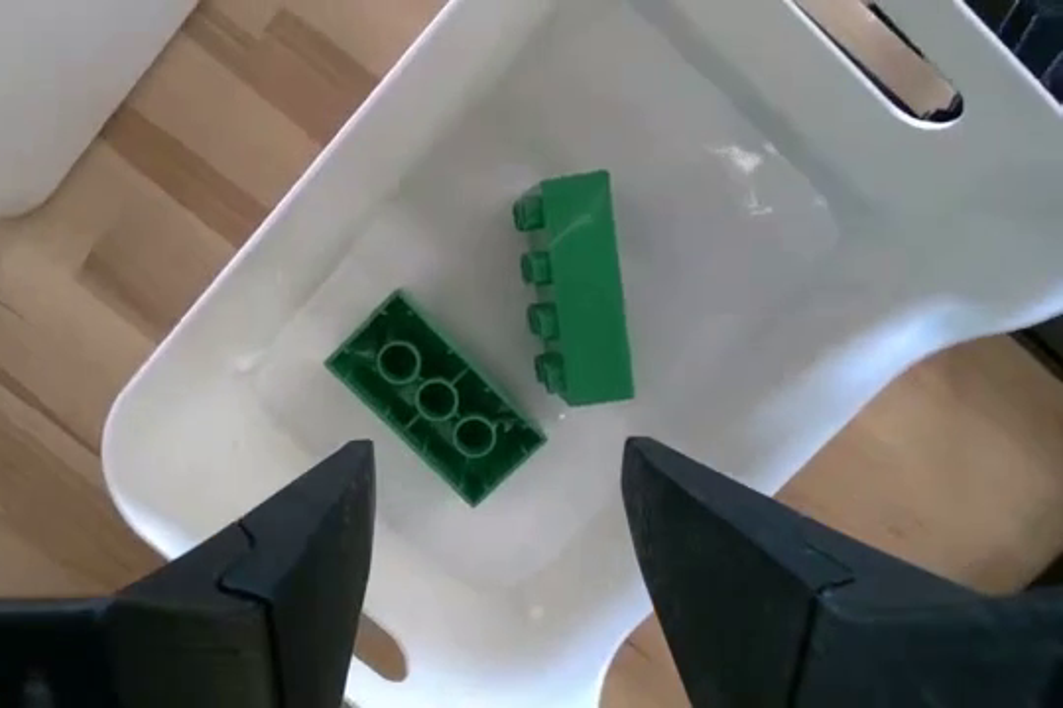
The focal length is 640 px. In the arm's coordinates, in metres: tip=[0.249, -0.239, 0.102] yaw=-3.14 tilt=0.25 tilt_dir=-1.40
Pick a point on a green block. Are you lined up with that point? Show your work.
Green block: pixel (400, 364)
Going straight down, the gripper lands at: (491, 380)
Offset right in the image ≈ -0.028 m
Offset up in the image ≈ 0.004 m
Image right, in the arm's axes = (cos(yaw), sin(yaw)) = (cos(-3.14), sin(-3.14)) = (-1.000, -0.002)
Image up, in the arm's axes = (-sin(yaw), cos(yaw)) = (0.002, -1.000)
Move = offset right × image right + offset up × image up = -0.028 × (-1.000, -0.002) + 0.004 × (0.002, -1.000) = (0.028, -0.004) m
Target = tip + move = (0.249, -0.239) + (0.028, -0.004) = (0.277, -0.243) m
Length of the move = √(0.028² + (-0.004)²) = 0.028 m
Lined up (within 0.02 m)? 0.028 ≥ 0.02, so no
